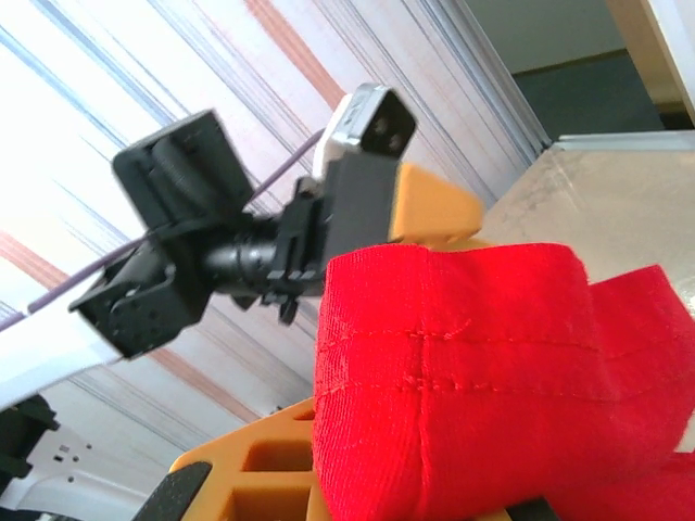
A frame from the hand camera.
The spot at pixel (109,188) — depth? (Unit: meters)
around 0.649 meters

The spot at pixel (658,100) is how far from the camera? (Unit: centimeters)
around 65.5 centimeters

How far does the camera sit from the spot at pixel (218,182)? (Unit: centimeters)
around 25.3 centimeters

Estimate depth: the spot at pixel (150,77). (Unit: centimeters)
around 62.8 centimeters

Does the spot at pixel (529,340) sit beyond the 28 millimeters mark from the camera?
yes

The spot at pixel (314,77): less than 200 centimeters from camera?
yes

